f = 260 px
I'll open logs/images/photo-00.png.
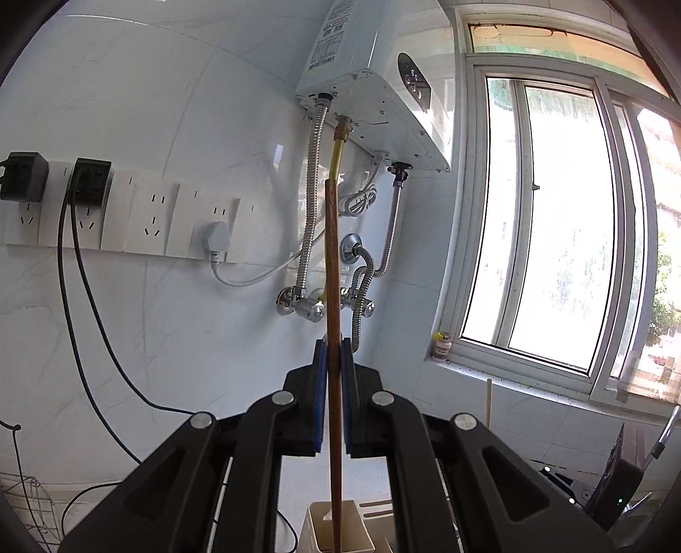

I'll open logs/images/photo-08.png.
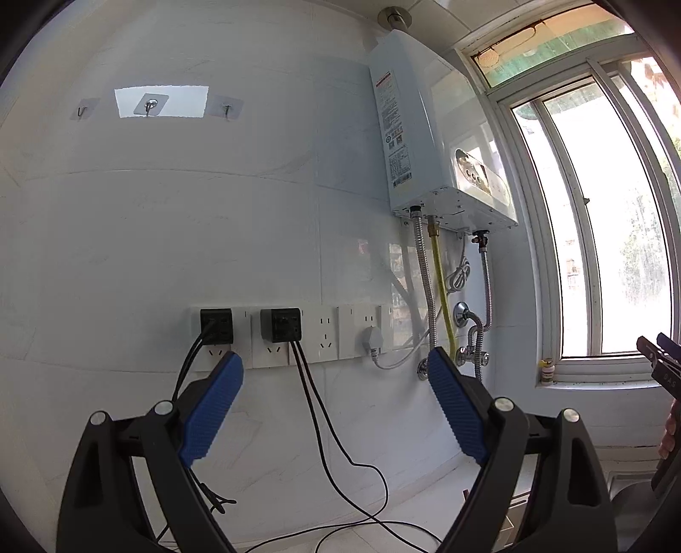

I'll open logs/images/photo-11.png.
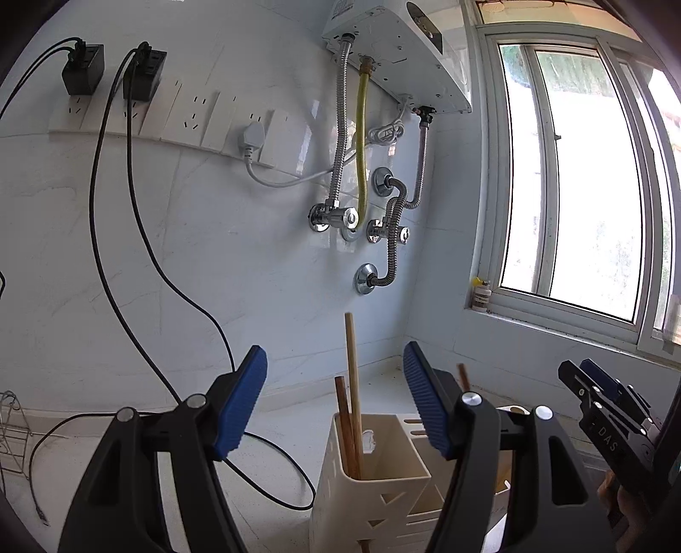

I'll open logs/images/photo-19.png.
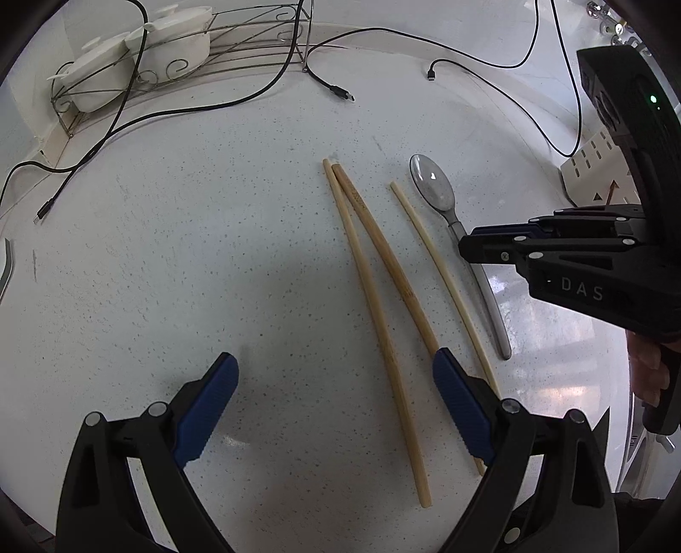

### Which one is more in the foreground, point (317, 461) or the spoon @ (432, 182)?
point (317, 461)

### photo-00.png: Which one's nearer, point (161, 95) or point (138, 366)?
point (161, 95)

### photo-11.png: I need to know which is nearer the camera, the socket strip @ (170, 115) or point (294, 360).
socket strip @ (170, 115)

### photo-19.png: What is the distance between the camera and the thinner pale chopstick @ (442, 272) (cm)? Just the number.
16.1

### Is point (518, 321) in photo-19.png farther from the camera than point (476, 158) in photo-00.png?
no

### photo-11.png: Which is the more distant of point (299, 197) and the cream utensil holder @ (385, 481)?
point (299, 197)

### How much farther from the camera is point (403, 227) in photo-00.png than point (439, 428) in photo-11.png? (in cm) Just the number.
63.3

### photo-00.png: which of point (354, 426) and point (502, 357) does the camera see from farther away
point (502, 357)

